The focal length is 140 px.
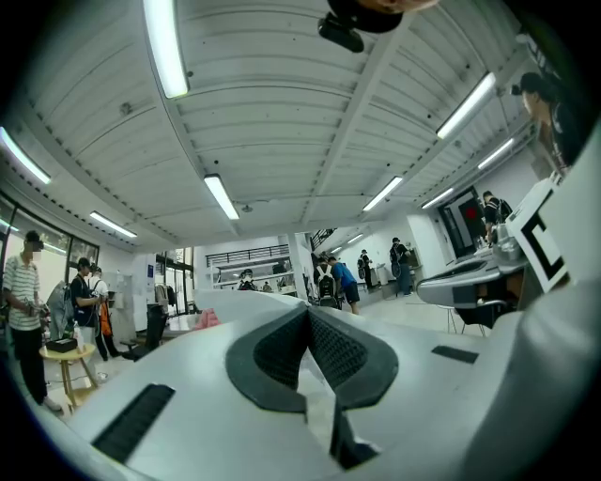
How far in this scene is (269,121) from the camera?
131.2cm

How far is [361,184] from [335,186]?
60.2 cm

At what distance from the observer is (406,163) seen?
7.586 ft

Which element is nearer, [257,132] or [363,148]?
[257,132]

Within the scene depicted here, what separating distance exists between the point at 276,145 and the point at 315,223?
9.511 feet

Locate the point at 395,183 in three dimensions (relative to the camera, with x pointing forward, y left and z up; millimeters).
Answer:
(2286, -1721, 1048)

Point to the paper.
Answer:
[236, 302]

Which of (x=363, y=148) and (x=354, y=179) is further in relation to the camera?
(x=354, y=179)

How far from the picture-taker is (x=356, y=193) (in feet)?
10.398

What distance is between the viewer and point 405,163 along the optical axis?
232.0 cm

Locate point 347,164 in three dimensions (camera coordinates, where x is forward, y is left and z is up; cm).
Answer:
(223.1, -76.2, 129.4)

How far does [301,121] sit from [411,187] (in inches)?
140.09

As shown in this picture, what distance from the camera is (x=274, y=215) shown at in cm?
351.4

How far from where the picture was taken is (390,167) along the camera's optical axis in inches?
94.78

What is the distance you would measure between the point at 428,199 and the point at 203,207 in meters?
6.474

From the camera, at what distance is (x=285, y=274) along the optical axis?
322.1cm

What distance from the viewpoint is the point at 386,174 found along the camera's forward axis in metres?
2.610

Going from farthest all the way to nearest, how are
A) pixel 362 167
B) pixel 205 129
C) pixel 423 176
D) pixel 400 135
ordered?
pixel 423 176
pixel 362 167
pixel 400 135
pixel 205 129
